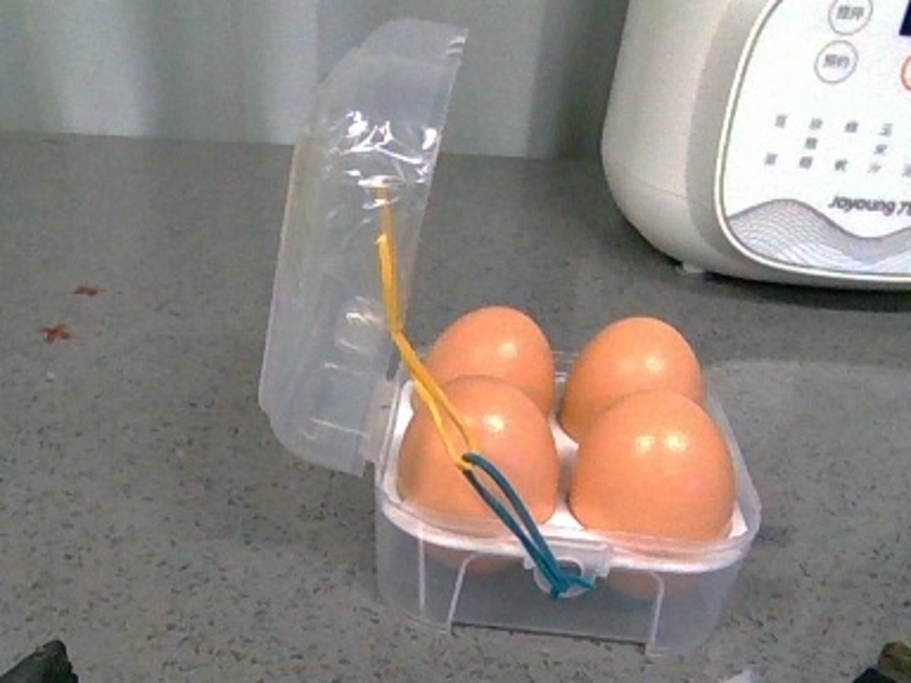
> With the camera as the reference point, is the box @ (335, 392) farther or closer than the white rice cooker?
Closer.
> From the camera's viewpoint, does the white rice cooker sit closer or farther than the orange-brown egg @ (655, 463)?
Farther.
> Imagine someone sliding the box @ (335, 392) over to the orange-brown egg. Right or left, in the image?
Right.
